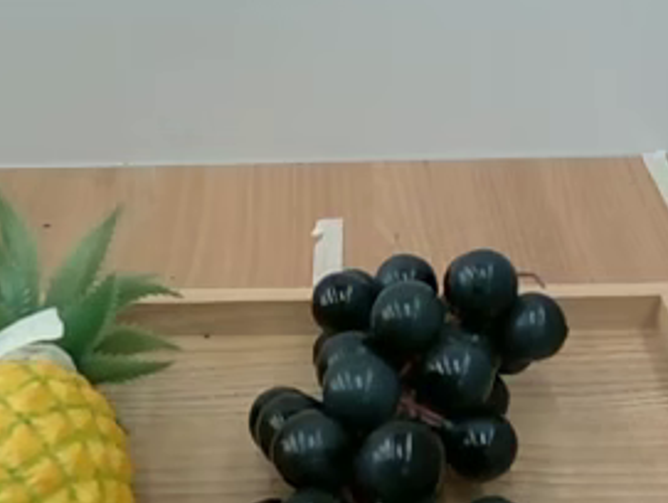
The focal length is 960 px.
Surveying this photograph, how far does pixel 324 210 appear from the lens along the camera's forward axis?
44.8cm

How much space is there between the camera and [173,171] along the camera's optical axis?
1.599 ft

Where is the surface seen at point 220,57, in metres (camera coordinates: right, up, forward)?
(-0.053, 0.091, 0.462)

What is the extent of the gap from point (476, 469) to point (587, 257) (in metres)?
0.169

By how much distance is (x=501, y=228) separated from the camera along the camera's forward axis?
42.8 cm

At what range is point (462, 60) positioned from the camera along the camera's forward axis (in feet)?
1.509

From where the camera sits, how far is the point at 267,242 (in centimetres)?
42.6

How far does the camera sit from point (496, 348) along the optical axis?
28.6 centimetres

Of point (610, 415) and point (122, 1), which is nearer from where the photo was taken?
point (610, 415)

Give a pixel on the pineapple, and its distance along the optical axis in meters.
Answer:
(11, 489), 0.220 meters

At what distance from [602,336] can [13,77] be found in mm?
302

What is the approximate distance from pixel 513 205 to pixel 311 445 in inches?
9.33

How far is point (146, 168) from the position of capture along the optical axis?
1.611ft

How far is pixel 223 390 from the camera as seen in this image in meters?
0.326

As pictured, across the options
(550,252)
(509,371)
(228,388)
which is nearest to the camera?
(509,371)

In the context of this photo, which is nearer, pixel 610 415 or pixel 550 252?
pixel 610 415

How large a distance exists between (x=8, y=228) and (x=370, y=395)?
0.131m

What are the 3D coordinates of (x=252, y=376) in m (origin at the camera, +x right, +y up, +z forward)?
(-0.028, -0.043, 0.332)

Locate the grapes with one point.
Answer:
(405, 415)
